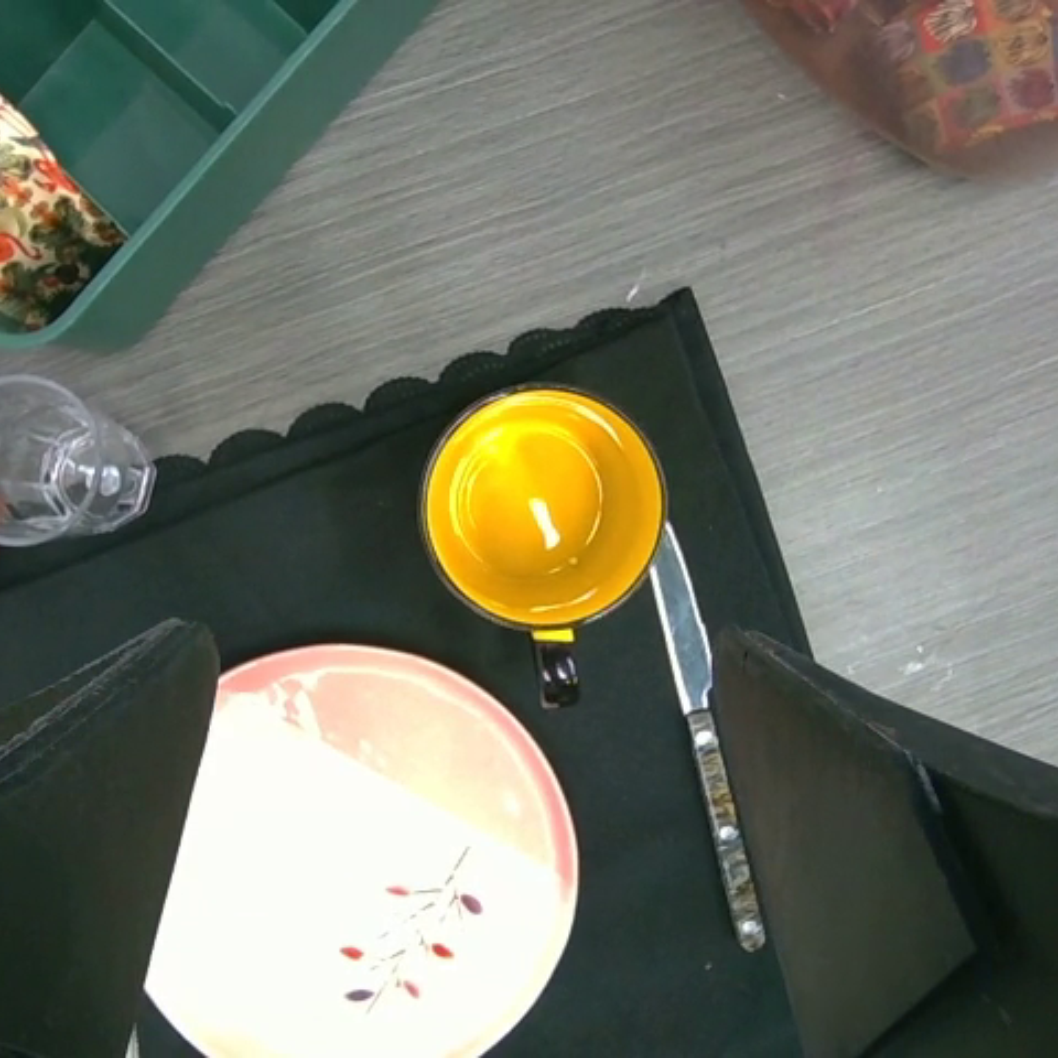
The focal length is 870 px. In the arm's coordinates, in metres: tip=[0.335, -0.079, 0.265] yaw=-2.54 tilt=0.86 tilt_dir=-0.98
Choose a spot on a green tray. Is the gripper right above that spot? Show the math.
Green tray: at (179, 109)
Going straight down, the gripper lands at: (463, 578)
Offset right in the picture ≈ -0.126 m
Offset up in the picture ≈ 0.204 m
Picture right, in the arm's axes = (cos(yaw), sin(yaw)) = (cos(-2.54), sin(-2.54)) = (-0.824, -0.566)
Picture up, in the arm's axes = (-sin(yaw), cos(yaw)) = (0.566, -0.824)
Move = offset right × picture right + offset up × picture up = -0.126 × (-0.824, -0.566) + 0.204 × (0.566, -0.824) = (0.219, -0.097) m
Target = tip + move = (0.335, -0.079) + (0.219, -0.097) = (0.554, -0.176) m
Length of the move = √(0.219² + (-0.097)²) = 0.240 m
Lined up (within 0.02 m)? 0.240 ≥ 0.02, so no
